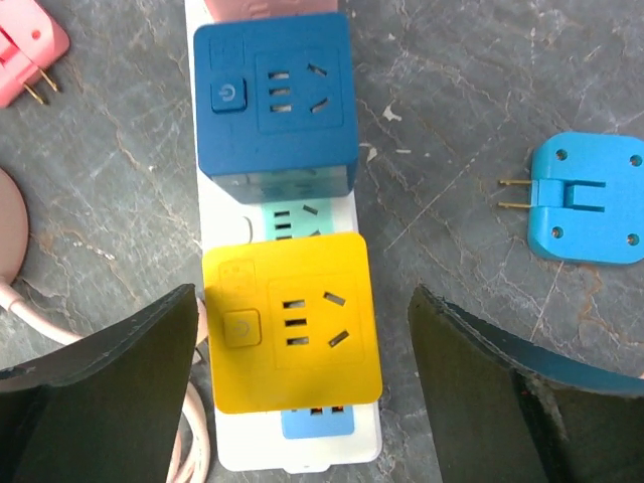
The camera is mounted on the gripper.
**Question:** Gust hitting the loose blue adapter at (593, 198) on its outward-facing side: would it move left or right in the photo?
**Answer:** left

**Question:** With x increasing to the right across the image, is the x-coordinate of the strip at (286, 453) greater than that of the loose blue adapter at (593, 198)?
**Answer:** no

